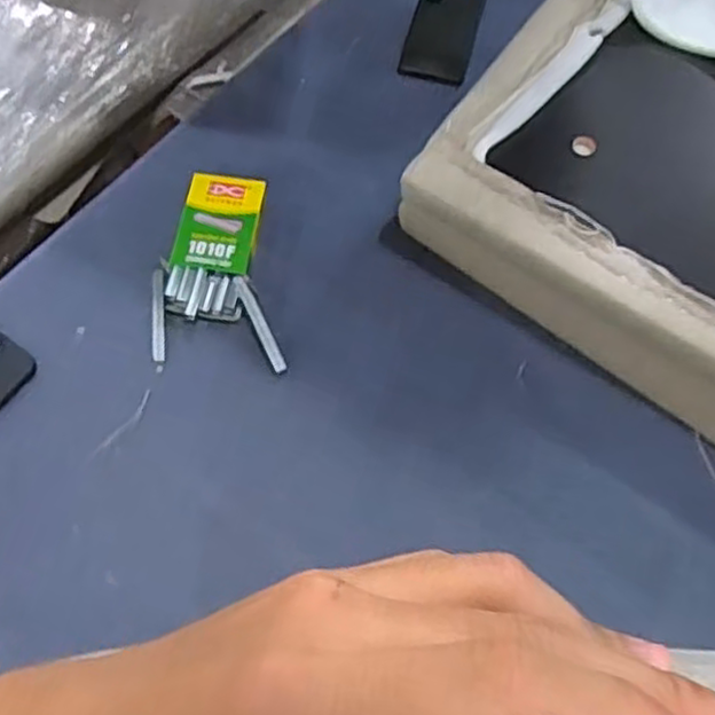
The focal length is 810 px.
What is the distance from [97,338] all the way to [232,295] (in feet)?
0.435

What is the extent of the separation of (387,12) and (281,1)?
194 mm

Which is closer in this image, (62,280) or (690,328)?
(690,328)

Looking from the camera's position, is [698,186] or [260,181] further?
[260,181]

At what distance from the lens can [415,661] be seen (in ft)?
0.514

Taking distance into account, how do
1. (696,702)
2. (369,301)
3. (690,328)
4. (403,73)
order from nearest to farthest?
1. (696,702)
2. (690,328)
3. (369,301)
4. (403,73)

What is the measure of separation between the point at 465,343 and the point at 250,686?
633 mm

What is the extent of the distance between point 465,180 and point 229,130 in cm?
29.7

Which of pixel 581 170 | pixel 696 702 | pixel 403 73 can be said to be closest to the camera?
pixel 696 702

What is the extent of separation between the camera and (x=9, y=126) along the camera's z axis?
0.896 meters

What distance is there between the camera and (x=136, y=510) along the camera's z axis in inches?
27.93

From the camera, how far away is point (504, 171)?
707 millimetres

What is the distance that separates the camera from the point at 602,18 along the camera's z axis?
30.01 inches

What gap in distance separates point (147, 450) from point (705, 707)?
0.612 metres

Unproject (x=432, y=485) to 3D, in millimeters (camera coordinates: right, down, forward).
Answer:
(66, 112, 716)

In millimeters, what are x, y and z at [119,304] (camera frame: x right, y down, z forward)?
(-228, -51, 777)

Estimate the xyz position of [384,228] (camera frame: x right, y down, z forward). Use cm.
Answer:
(2.8, -13.3, 83.7)

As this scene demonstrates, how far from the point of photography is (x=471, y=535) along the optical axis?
69.1 centimetres

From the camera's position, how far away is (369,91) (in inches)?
35.72

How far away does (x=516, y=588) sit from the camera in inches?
7.71

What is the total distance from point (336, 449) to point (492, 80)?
1.199ft

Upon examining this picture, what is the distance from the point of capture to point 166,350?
0.763m
